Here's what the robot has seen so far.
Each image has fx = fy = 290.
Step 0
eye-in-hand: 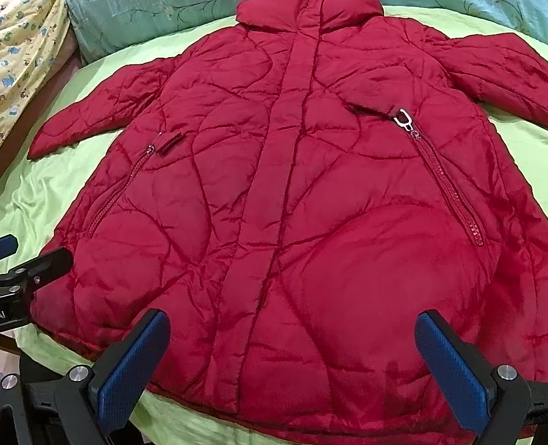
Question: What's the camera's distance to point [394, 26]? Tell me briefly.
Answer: 0.377 m.

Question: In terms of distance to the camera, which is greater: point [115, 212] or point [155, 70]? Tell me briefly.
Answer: Point [155, 70].

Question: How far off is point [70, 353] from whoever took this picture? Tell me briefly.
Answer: Around 0.245 m.

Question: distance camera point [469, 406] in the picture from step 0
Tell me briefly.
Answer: Maybe 0.058 m.

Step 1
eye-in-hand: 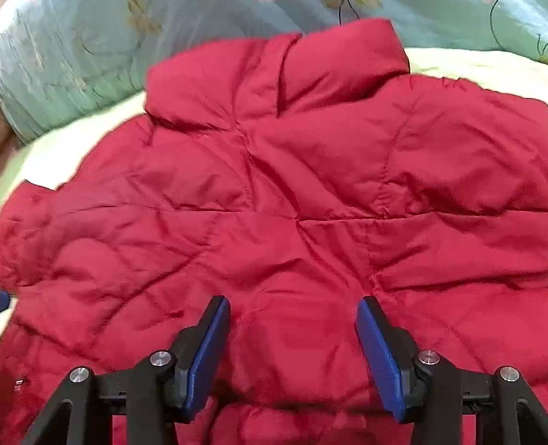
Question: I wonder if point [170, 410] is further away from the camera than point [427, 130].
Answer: no

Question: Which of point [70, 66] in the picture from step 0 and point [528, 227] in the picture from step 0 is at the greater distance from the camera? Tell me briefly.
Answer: Point [70, 66] in the picture from step 0, it's more distant.

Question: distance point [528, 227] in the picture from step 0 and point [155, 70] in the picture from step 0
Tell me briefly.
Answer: About 0.533 m, straight-line.

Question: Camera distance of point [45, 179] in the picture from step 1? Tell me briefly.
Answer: I'd estimate 0.362 m.

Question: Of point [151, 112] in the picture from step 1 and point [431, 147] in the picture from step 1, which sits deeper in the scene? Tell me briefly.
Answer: Point [151, 112] in the picture from step 1 is further.

